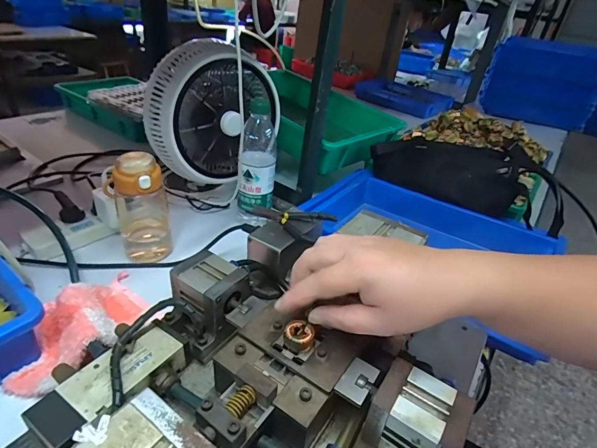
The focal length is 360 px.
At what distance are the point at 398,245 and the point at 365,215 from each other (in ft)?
0.560

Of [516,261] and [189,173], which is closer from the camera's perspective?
[516,261]

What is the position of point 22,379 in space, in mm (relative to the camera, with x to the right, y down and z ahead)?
(-292, 164, 385)

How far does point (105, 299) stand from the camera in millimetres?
472

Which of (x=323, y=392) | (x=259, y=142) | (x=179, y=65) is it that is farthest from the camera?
(x=259, y=142)

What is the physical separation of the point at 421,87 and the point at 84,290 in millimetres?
1706

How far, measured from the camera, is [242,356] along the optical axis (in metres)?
0.324

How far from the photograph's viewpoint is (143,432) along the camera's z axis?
0.746ft

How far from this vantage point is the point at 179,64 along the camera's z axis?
558 millimetres

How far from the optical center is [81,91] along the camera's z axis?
1.037m

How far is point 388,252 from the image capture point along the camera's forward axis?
28.9 centimetres

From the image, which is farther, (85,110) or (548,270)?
(85,110)

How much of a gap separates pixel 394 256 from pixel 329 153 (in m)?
0.446

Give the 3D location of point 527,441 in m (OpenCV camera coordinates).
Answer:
(0.696, 0.662, 1.105)

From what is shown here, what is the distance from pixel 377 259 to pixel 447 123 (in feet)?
3.008

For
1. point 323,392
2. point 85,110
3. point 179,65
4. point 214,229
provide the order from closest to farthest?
point 323,392 → point 179,65 → point 214,229 → point 85,110

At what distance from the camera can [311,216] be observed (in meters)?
0.510

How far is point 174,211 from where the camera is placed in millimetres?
708

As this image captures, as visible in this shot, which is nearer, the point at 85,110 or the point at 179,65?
the point at 179,65

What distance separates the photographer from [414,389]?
28.6cm

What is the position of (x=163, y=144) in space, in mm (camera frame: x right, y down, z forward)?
(-220, -129, 595)

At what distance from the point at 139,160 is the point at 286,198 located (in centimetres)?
31.7

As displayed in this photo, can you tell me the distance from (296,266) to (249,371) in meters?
0.094
